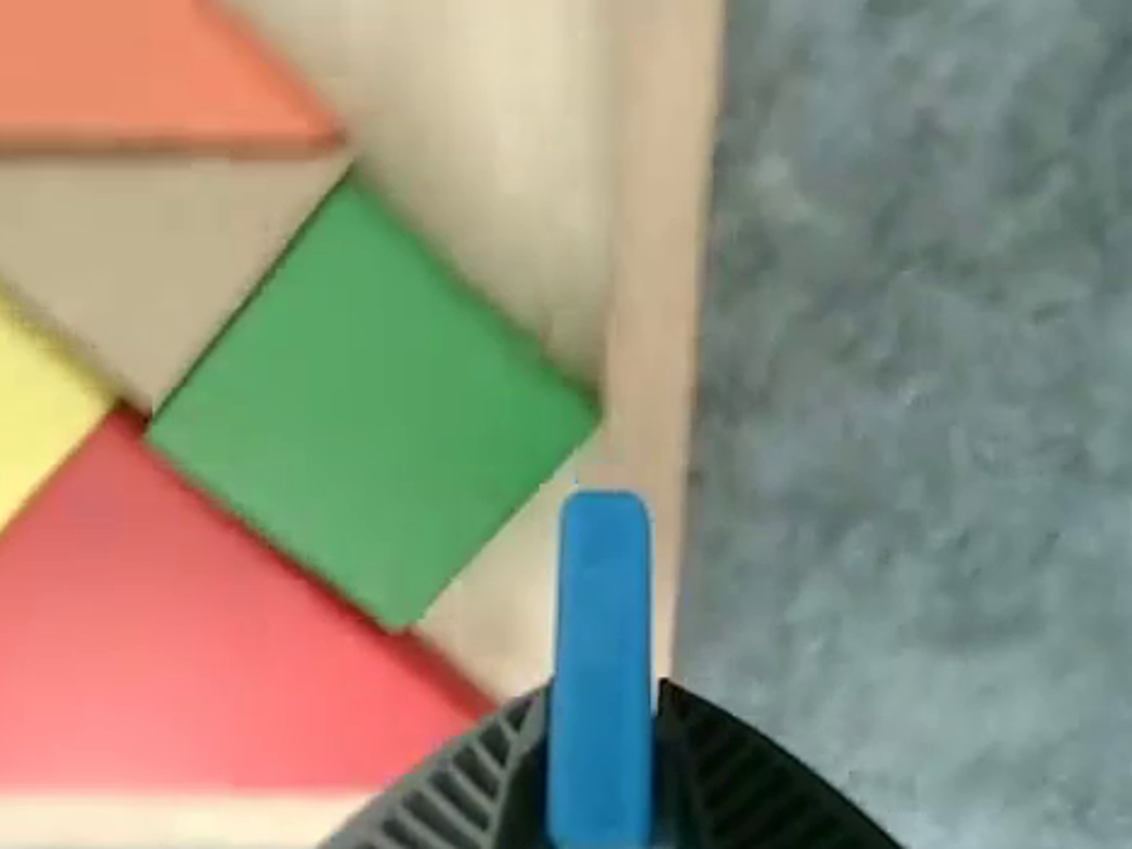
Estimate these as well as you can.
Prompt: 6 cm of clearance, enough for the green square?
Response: yes

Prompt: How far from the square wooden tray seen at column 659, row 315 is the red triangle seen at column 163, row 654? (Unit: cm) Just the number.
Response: 6.9

